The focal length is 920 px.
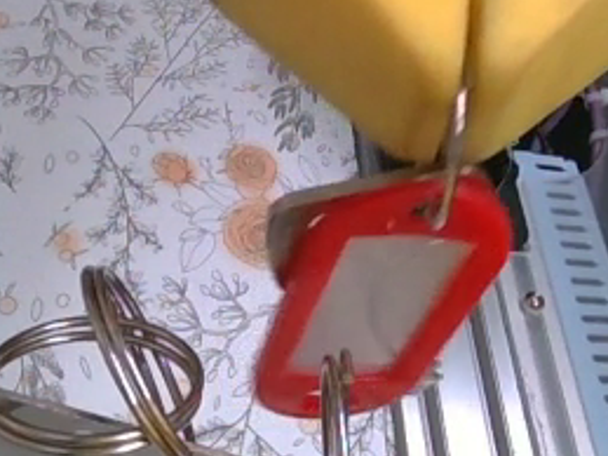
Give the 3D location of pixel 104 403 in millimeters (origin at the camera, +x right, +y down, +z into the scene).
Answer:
(-81, 70, 375)

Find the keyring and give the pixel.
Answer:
(334, 428)

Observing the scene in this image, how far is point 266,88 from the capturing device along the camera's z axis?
497 millimetres

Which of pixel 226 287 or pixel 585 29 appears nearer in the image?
pixel 585 29

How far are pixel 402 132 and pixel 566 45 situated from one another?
16 mm

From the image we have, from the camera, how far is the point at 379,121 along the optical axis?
8.4 centimetres

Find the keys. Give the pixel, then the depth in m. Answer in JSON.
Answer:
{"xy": [386, 285], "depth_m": 0.100}

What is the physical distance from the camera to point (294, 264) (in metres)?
0.099

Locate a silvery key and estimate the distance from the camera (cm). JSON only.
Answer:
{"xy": [299, 231], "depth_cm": 9.5}

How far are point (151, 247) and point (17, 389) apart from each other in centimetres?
8.5

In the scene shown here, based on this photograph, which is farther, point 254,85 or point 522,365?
point 254,85

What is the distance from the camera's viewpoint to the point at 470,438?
0.400m

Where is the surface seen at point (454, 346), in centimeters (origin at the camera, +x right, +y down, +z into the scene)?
(7.0, 5.4, 42.6)

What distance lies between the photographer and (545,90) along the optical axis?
84mm

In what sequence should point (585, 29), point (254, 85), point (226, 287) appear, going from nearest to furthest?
point (585, 29) < point (226, 287) < point (254, 85)

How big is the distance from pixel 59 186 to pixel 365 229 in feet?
1.175

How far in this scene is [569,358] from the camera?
17.14 inches

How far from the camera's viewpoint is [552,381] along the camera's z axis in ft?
1.398

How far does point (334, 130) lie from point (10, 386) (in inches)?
8.41

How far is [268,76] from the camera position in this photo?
1.647ft
